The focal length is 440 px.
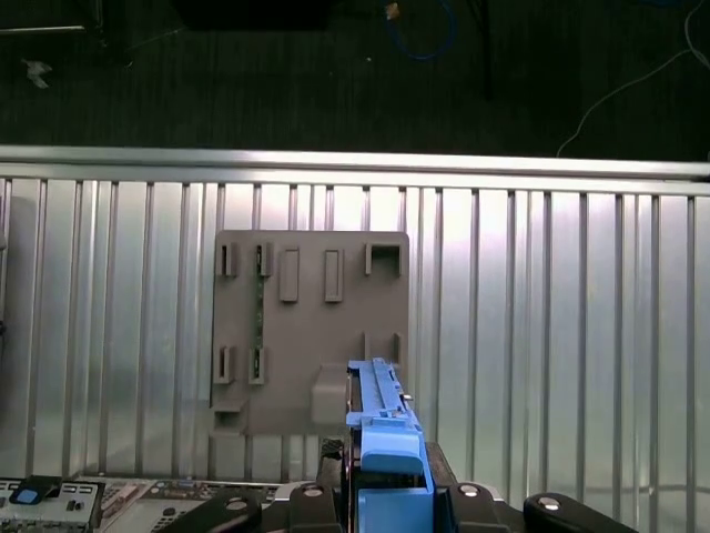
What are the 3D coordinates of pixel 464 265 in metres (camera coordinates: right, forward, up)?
(0.118, 0.477, 0.007)

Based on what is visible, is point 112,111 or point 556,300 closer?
point 556,300

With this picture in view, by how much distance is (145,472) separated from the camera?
0.47 m

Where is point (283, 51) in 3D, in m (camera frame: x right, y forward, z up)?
(-0.216, 1.311, 0.662)

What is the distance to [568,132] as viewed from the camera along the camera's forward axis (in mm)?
1304

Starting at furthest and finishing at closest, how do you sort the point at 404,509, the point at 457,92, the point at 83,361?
1. the point at 457,92
2. the point at 83,361
3. the point at 404,509

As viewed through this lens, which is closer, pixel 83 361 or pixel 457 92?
pixel 83 361

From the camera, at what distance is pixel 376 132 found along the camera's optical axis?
1.30 m

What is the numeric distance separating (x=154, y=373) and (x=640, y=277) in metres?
0.54

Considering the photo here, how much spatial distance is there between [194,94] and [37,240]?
983mm

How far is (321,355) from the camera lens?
461 mm

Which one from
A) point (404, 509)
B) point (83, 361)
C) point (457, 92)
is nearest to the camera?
point (404, 509)

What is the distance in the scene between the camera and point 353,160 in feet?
1.57

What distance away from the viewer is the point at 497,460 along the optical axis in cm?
47.0

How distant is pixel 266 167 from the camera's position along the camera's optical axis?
484 mm

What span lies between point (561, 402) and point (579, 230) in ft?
0.62

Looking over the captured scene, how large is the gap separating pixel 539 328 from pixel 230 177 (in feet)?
1.23

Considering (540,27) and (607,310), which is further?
(540,27)

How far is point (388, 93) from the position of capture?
1.31 m

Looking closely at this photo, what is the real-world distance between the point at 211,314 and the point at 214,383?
7.3cm

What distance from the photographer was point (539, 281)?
47.6 centimetres

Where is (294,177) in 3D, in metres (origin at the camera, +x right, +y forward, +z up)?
(-0.066, 0.478, 0.103)

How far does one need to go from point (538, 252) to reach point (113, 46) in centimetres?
141.7
